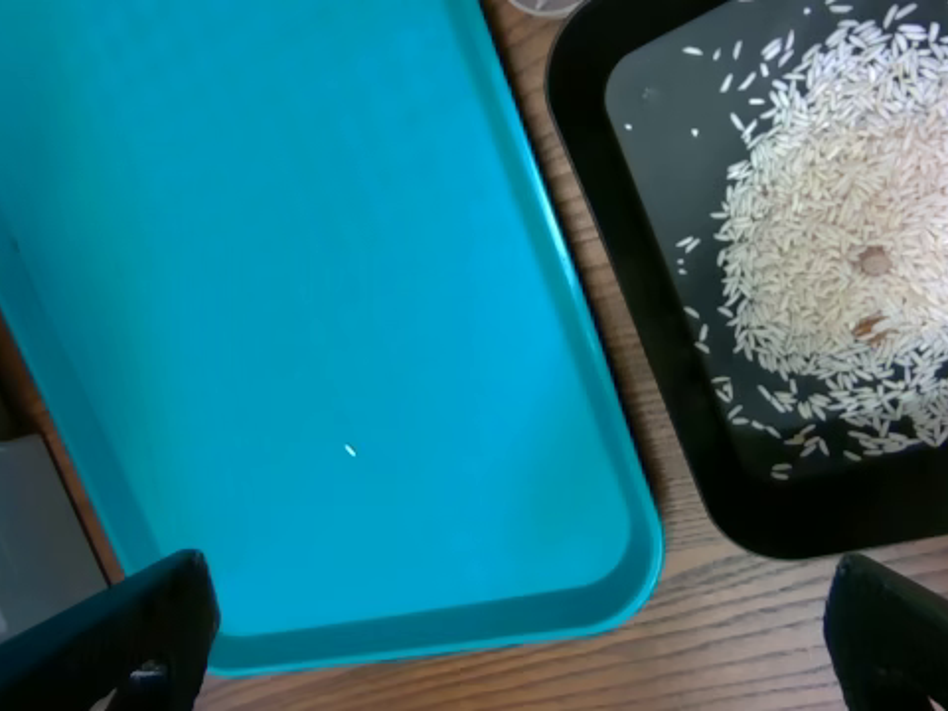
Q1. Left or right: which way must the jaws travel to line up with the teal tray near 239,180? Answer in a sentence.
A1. In the photo, the teal tray near 239,180 is found to the left of the gripper.

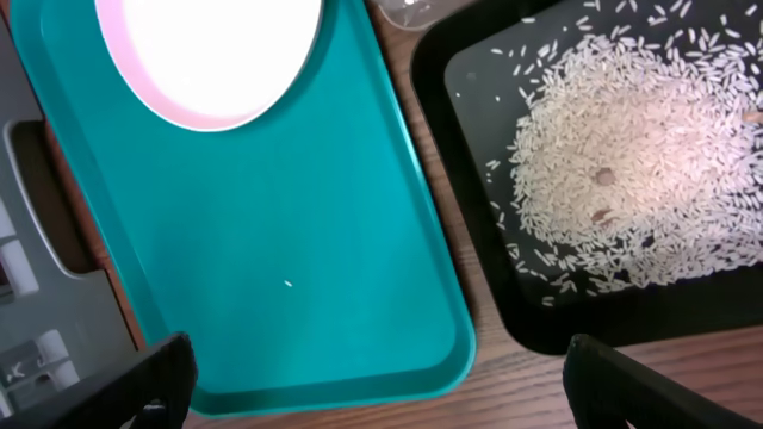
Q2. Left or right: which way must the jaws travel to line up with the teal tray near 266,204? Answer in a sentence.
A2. In the photo, the teal tray near 266,204 is found to the left of the gripper.

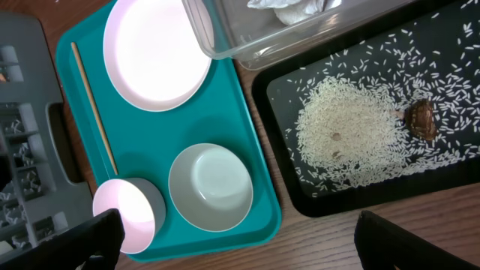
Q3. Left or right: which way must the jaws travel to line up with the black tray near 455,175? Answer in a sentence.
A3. In the photo, the black tray near 455,175 is found to the right of the gripper.

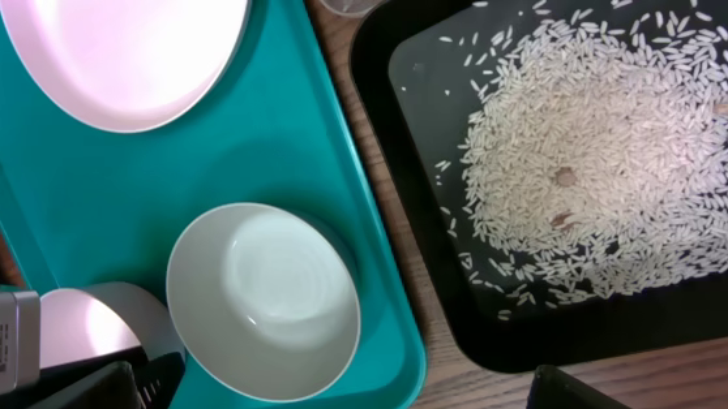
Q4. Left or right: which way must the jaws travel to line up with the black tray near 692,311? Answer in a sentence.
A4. In the photo, the black tray near 692,311 is found to the right of the gripper.

